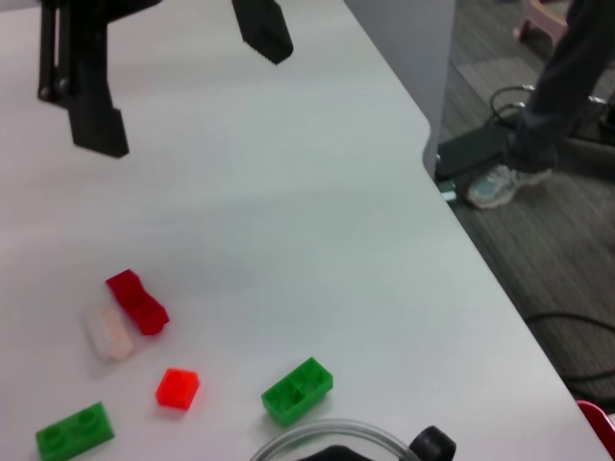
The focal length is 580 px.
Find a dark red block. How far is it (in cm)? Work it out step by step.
Location: (136, 300)
Edges: (125, 312), (148, 294)
Size in the image = √((148 - 125)² + (312 - 294)²) = 29 px
Actual size ≈ 1.6 cm
Distance from the camera = focal length · actual size / size in the image = 580 · 1.6 / 29 = 32.0 cm
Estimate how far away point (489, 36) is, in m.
2.13
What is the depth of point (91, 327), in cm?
32.3
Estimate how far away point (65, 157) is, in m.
0.46
